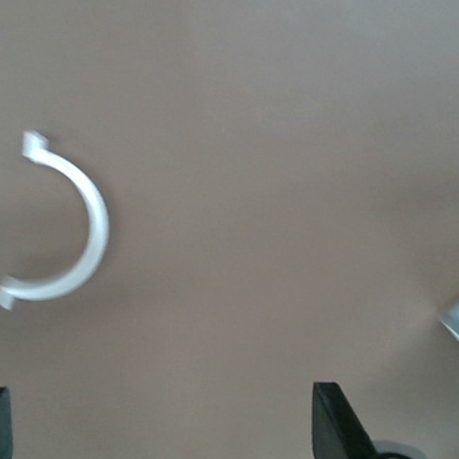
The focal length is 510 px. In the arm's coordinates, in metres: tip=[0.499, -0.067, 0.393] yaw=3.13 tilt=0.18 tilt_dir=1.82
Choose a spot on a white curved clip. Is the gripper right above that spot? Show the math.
White curved clip: at (62, 284)
Where the gripper would land: (169, 165)
Error right in the picture ≈ -0.123 m
Error up in the picture ≈ -0.127 m
Picture right, in the arm's axes = (cos(yaw), sin(yaw)) = (cos(3.13), sin(3.13)) = (-1.000, 0.012)
Picture up, in the arm's axes = (-sin(yaw), cos(yaw)) = (-0.012, -1.000)
Move = error right × picture right + error up × picture up = -0.123 × (-1.000, 0.012) + (-0.127) × (-0.012, -1.000) = (0.125, 0.126) m
Goal = tip + move = (0.499, -0.067) + (0.125, 0.126) = (0.624, 0.059) m
Distance to move = √(0.125² + 0.126²) = 0.177 m
Lined up (within 0.02 m)? 0.177 ≥ 0.02, so no
